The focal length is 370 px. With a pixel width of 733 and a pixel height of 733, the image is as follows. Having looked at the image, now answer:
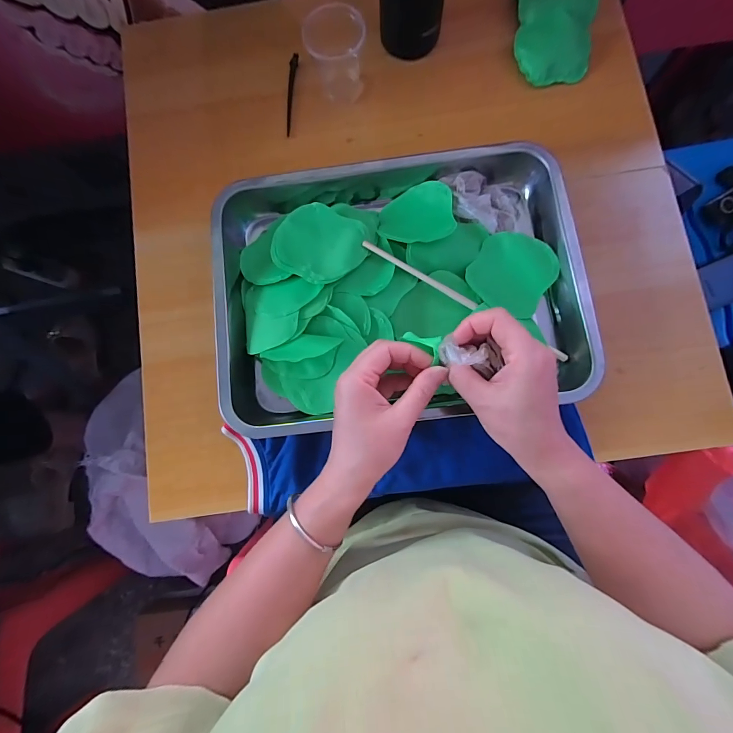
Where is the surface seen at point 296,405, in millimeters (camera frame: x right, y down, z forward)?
(-68, 38, 355)

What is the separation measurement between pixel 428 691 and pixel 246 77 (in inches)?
28.70

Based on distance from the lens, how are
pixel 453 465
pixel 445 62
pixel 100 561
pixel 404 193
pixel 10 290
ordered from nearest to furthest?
pixel 453 465, pixel 404 193, pixel 445 62, pixel 100 561, pixel 10 290

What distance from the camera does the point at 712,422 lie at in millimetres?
374

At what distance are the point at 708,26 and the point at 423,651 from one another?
138.9 cm

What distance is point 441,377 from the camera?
0.273 m

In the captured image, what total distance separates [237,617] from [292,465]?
13.1 cm

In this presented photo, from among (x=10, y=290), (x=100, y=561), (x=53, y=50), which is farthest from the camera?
(x=10, y=290)

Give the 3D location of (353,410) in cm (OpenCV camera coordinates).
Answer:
(-0.9, 3.1, 26.1)

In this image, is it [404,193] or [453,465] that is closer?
[453,465]

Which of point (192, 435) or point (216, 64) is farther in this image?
point (216, 64)

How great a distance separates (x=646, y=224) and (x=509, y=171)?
0.522 ft

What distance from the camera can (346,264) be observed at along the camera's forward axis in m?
0.358

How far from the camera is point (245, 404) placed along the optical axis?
13.80 inches

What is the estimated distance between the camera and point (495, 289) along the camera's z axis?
14.24 inches

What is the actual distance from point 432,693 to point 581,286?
336 mm

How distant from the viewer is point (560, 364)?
14.22 inches

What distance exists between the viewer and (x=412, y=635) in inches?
7.47

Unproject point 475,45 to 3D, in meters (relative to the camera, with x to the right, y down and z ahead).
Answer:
(0.136, -0.402, 0.457)

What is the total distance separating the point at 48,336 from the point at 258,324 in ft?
2.652

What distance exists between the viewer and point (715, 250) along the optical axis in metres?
0.498

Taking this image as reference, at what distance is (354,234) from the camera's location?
1.217 ft

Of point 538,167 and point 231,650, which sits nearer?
point 231,650
